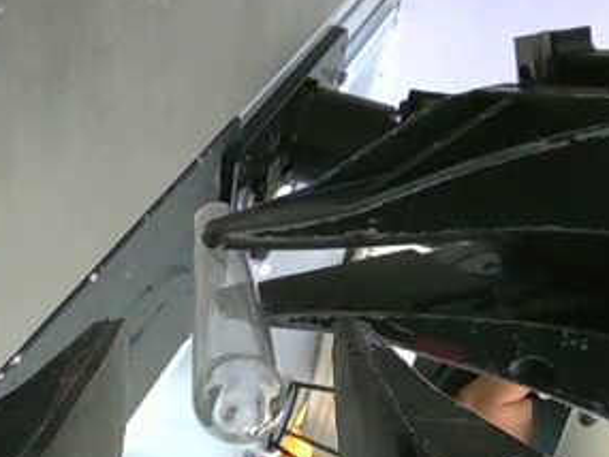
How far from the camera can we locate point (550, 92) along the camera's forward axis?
186 millimetres

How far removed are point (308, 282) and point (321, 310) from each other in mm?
13

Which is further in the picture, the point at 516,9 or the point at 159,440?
the point at 516,9

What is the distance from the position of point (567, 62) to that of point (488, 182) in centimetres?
5.8

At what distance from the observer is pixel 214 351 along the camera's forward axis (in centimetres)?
17.0

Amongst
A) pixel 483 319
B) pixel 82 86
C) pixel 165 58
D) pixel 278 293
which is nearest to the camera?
pixel 483 319

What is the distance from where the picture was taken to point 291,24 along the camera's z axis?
0.501 m

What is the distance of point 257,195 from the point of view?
490 mm

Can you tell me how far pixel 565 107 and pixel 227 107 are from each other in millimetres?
274

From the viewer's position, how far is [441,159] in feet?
0.665

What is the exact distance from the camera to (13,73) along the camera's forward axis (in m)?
0.240

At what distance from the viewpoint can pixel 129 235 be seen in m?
0.365

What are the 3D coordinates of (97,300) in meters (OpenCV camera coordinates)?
(-0.089, 0.031, 0.350)

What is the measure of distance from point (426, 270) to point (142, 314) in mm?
226

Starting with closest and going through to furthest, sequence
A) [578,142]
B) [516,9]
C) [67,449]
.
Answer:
1. [67,449]
2. [578,142]
3. [516,9]

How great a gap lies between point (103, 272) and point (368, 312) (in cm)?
18.6

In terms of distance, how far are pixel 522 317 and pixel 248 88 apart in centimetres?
31.1

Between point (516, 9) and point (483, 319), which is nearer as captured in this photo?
point (483, 319)

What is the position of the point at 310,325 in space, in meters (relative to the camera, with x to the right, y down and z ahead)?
(0.001, 0.023, 0.202)

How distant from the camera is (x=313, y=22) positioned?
54.8 cm

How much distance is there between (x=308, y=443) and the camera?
103.1cm

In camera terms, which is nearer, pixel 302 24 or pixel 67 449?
pixel 67 449

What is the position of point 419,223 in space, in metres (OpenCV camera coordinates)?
(0.024, -0.001, 0.181)
